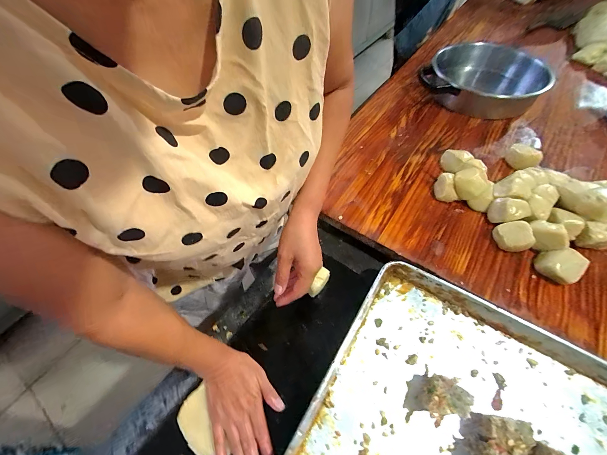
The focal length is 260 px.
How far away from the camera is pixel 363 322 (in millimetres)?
486

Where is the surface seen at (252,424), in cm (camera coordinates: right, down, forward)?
(-7.7, 29.6, 39.1)

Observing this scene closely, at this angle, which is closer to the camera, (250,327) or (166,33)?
(166,33)

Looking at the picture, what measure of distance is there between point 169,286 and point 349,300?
34.1 cm

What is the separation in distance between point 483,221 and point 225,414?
2.015ft

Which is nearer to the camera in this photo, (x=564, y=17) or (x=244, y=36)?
(x=244, y=36)

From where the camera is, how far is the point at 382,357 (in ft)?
1.49

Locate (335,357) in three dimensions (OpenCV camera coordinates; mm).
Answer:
(52, 210, 420)

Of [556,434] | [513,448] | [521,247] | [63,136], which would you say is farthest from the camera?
[521,247]

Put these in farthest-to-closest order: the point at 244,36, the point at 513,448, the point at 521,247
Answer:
the point at 521,247
the point at 513,448
the point at 244,36

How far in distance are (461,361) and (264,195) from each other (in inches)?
17.52

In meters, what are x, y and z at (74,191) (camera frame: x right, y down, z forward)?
(-0.146, -0.023, 0.166)

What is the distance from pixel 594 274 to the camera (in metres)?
0.51

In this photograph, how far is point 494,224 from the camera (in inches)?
21.93

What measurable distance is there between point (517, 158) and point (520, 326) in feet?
1.42

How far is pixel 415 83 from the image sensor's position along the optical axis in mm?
833

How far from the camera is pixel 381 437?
394mm

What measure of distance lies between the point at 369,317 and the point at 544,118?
2.901 ft

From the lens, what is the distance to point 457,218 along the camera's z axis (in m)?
0.57

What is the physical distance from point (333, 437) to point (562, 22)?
179.5 centimetres

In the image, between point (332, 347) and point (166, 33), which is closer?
point (166, 33)

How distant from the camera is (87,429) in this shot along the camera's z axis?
101.2 centimetres

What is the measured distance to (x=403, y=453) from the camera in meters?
0.38
